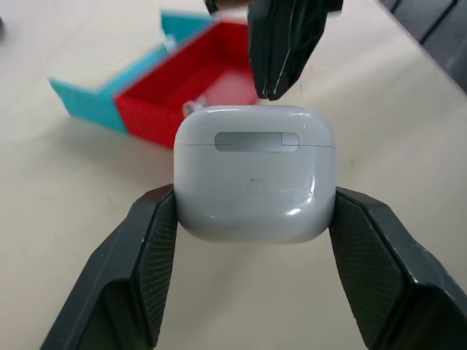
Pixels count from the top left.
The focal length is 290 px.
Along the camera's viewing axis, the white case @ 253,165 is 89 mm out.
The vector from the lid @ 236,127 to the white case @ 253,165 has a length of 13 mm.
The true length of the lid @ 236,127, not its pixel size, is 49 mm.
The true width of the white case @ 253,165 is 51 mm.
